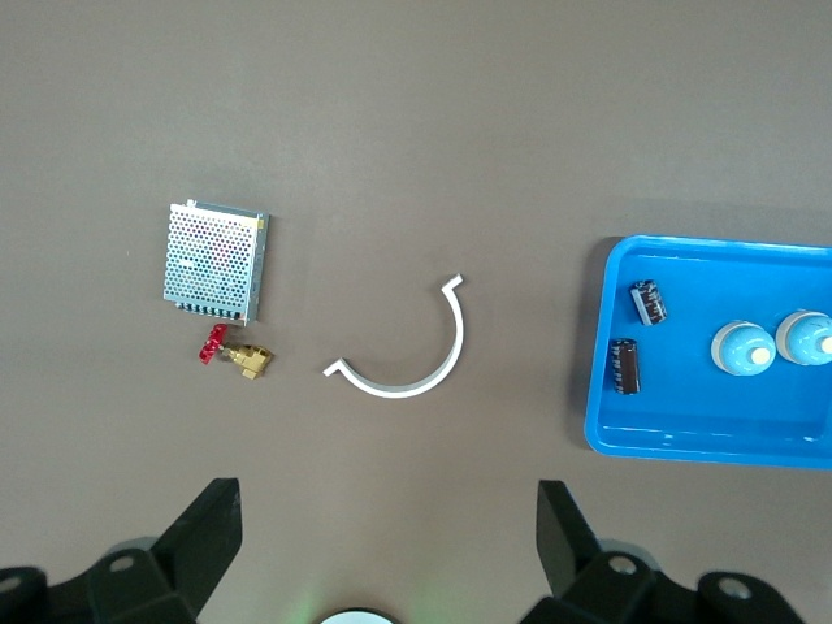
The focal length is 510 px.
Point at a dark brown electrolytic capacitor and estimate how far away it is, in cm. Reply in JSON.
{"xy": [622, 350], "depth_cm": 58.8}
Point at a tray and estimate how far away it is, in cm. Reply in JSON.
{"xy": [694, 412], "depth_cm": 62.1}
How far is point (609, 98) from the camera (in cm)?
55.7
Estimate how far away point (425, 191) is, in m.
0.581
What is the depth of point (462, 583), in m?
0.673
